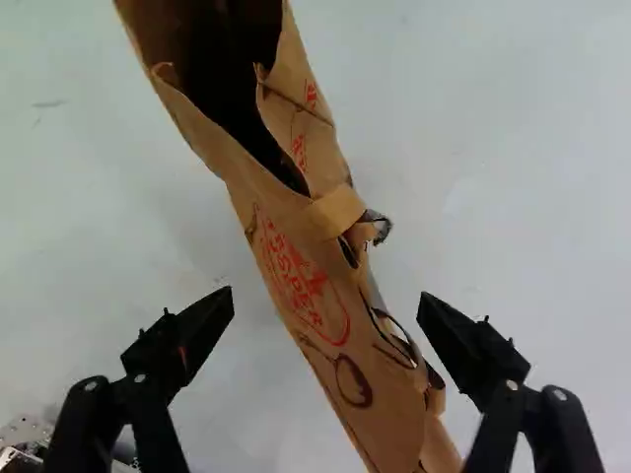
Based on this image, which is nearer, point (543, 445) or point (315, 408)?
point (543, 445)

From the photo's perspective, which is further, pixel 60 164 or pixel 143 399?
pixel 60 164

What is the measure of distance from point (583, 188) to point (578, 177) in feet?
0.104

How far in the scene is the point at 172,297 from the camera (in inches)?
17.28

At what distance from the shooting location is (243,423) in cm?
50.7

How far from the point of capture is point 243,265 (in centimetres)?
44.6

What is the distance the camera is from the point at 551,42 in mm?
442

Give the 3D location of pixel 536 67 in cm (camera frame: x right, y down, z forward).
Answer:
(41.7, -35.0, 44.7)

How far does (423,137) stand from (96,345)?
728mm

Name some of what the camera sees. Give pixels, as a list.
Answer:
- folded paper strip (336, 212)

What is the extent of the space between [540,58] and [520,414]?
0.657m

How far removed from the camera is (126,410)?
0.331 ft

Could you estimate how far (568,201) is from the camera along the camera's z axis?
20.45 inches

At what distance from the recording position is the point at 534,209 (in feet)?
1.668

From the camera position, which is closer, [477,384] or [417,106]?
[477,384]

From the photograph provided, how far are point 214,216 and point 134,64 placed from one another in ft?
0.850

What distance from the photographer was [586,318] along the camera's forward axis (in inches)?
23.59

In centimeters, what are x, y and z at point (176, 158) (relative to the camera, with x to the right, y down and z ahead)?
(-24.7, -14.8, 39.7)
